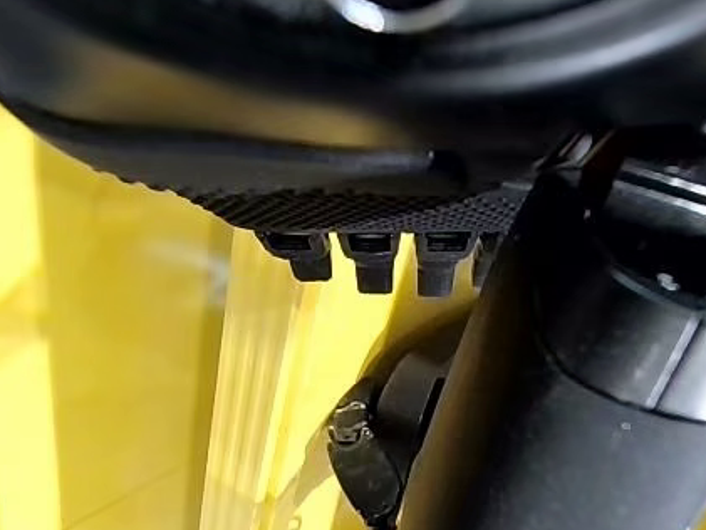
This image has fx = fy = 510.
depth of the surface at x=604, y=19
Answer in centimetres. 4.7
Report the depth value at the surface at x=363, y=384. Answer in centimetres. 38.3
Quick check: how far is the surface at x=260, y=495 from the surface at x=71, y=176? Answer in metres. 0.401
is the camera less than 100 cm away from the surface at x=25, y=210 yes
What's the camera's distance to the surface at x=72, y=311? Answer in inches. 25.5
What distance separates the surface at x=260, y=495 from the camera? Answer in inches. 14.6
